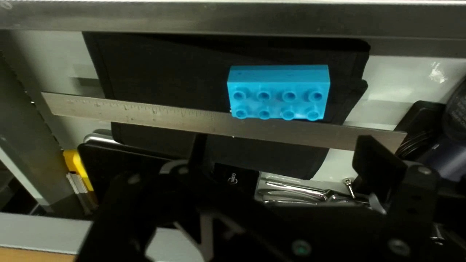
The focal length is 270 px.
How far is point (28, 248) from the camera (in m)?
0.25
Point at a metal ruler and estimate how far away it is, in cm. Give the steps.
Pixel: (174, 116)
Edges: (47, 104), (400, 143)
Span in the image = sqrt((400 - 47)^2 + (143 - 104)^2) = 355 px
Physical span: about 30.9 cm
Depth = focal length * physical span / span in the image = 270 * 30.9 / 355 = 23.5 cm
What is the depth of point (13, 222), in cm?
27.3
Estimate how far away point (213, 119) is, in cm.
22.8
